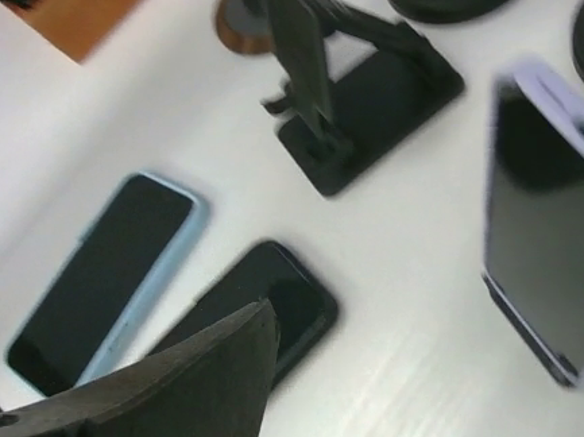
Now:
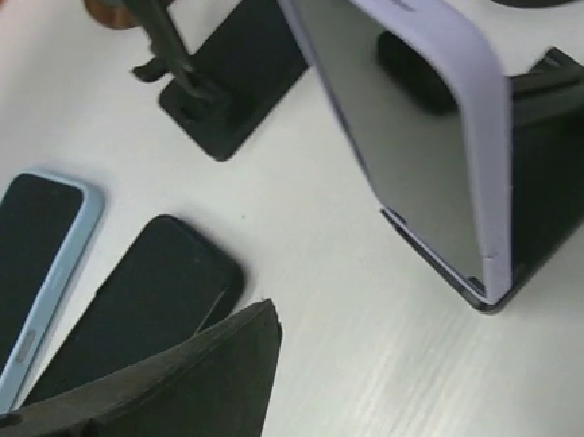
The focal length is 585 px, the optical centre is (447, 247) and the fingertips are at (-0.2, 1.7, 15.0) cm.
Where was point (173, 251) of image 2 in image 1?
[273, 274]
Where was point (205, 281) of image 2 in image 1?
[300, 307]
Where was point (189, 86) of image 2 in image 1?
[318, 130]
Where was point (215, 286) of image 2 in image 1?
[308, 314]
